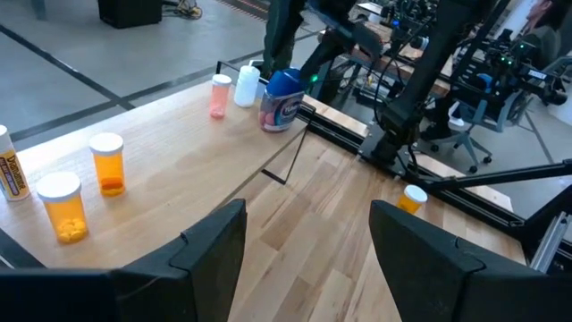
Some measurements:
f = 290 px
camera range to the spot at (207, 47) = 319 cm
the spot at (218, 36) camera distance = 354 cm
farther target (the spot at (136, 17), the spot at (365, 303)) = the spot at (136, 17)
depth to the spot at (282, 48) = 61 cm
